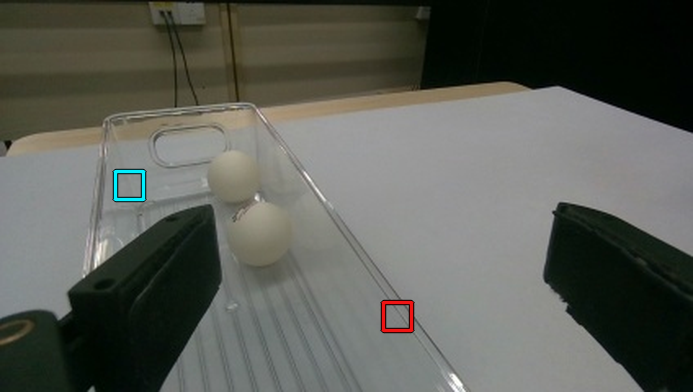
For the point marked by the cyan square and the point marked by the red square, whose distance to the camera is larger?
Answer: The point marked by the cyan square.
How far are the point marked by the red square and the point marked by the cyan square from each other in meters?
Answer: 0.220 m.
